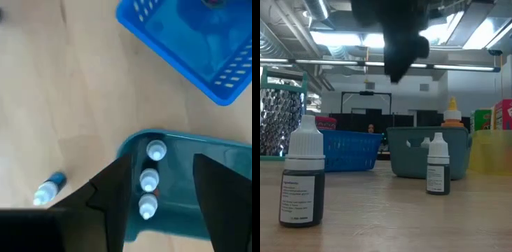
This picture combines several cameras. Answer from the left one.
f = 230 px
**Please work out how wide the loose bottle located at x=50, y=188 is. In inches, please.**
0.7in

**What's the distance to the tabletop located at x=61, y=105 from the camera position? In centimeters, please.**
24.0cm

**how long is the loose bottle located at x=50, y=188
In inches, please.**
1.8in

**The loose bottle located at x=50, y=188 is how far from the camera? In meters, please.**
0.222m

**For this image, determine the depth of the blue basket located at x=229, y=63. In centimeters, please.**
22.0cm

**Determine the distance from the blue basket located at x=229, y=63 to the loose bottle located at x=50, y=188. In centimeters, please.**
21.2cm

